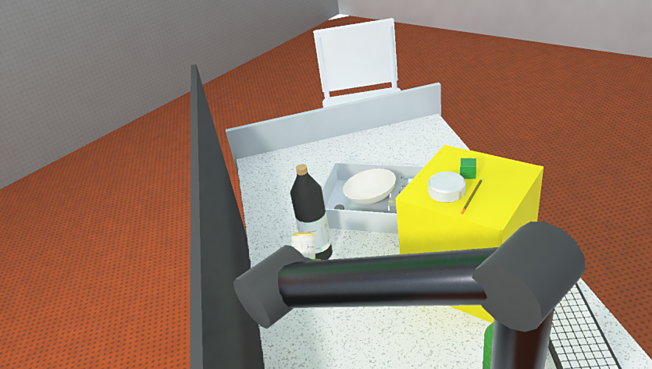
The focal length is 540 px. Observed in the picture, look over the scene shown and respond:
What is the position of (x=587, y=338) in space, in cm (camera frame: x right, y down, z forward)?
(59.6, 35.2, 121.8)

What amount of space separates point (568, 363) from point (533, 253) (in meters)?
0.659

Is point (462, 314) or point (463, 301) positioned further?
point (462, 314)

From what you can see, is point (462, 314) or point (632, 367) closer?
point (632, 367)

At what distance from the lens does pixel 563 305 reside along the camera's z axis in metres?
1.303

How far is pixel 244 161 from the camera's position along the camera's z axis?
2091mm

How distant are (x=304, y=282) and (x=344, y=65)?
7.226 feet

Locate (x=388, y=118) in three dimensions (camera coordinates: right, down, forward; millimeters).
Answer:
(251, -264, 2153)

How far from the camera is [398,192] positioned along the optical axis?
168.4 centimetres

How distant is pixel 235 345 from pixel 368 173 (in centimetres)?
77.3

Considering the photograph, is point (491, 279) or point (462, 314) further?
point (462, 314)

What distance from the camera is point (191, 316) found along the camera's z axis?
0.918m

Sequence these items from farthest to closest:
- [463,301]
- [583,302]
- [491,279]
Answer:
[583,302] → [463,301] → [491,279]

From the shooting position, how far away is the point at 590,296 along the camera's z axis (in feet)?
4.382

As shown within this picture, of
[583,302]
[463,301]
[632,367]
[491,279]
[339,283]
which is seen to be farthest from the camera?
[583,302]

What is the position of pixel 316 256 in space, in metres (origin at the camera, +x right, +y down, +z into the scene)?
(-0.027, 0.208, 1.551)

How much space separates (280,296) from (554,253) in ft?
1.394

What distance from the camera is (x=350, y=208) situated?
175.1 centimetres

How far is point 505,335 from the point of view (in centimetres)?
73.2

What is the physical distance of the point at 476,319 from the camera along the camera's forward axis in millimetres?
1325

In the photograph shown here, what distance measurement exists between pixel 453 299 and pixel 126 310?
2148mm

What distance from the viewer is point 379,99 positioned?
6.875 feet

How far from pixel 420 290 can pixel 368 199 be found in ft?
2.970
